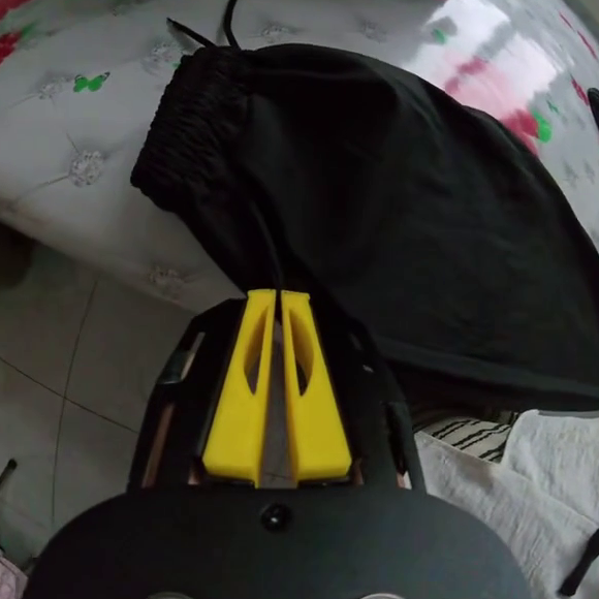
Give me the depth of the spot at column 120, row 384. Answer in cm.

111.7

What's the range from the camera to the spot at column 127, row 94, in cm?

23.0

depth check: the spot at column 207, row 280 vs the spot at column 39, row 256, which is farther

spot at column 39, row 256

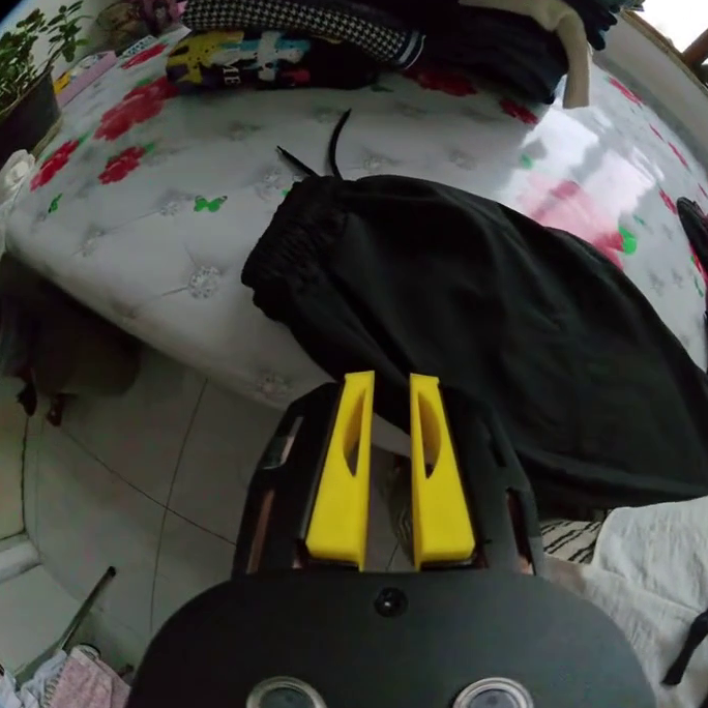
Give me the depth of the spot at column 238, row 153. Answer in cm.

36.4

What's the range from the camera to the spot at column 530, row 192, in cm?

37.7

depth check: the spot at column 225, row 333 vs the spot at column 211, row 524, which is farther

spot at column 211, row 524

